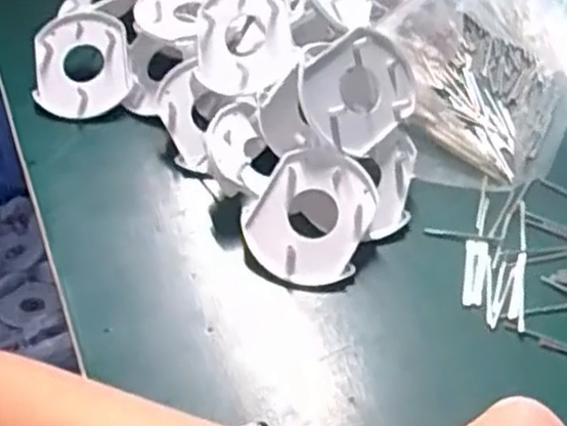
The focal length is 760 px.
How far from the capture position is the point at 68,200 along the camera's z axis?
1.408 ft

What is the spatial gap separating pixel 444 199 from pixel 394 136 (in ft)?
0.149

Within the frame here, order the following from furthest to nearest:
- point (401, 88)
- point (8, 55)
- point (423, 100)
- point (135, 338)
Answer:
1. point (8, 55)
2. point (423, 100)
3. point (401, 88)
4. point (135, 338)

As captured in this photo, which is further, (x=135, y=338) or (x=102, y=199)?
(x=102, y=199)

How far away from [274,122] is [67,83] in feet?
0.468

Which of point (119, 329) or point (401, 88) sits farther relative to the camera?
point (401, 88)

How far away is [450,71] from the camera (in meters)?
0.508

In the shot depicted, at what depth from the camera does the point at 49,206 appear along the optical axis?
427mm

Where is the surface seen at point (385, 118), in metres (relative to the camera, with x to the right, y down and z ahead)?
(0.056, -0.052, 0.414)

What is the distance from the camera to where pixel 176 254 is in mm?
401

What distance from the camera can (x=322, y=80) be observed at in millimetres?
406

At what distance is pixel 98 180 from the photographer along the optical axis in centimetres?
43.7

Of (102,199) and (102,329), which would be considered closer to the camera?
(102,329)

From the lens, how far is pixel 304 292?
15.38 inches

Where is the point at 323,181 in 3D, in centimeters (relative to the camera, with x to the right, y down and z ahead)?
(2.1, -1.7, 40.0)

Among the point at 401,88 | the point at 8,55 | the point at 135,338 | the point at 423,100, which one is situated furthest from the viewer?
the point at 8,55

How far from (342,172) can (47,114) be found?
0.640 ft

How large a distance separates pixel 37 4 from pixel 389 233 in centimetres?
36.4

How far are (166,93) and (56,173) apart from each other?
3.03 inches

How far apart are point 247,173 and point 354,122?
6.3 cm

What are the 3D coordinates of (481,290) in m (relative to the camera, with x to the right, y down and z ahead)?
(0.100, 0.039, 0.389)

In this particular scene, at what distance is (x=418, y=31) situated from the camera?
520 millimetres

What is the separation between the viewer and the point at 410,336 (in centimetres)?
37.2
